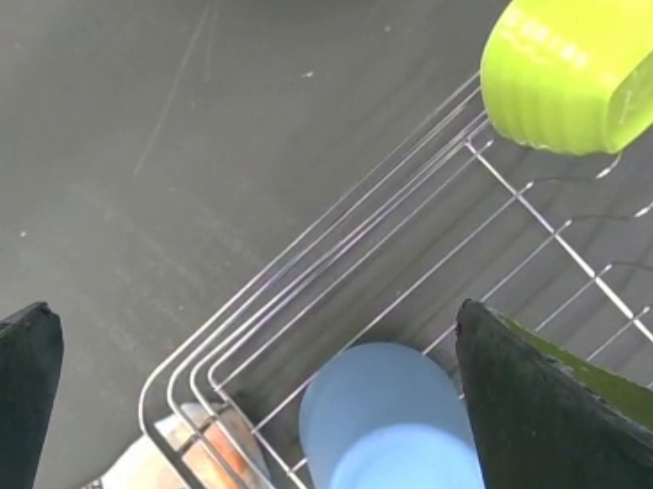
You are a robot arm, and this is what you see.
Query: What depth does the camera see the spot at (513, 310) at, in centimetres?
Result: 40.5 cm
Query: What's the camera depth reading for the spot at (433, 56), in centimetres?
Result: 41.4 cm
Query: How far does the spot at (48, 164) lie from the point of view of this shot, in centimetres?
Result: 41.3 cm
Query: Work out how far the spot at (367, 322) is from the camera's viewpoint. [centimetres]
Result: 40.7 cm
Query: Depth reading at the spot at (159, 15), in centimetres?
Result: 41.6 cm
